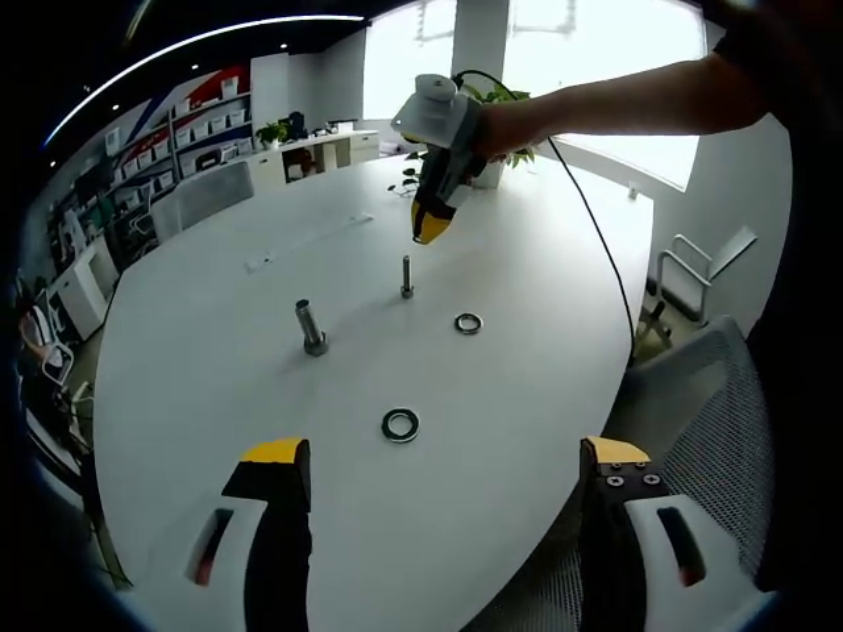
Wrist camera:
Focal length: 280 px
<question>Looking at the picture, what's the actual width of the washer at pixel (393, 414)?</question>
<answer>33 mm</answer>
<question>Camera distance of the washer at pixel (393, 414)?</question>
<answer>254 mm</answer>
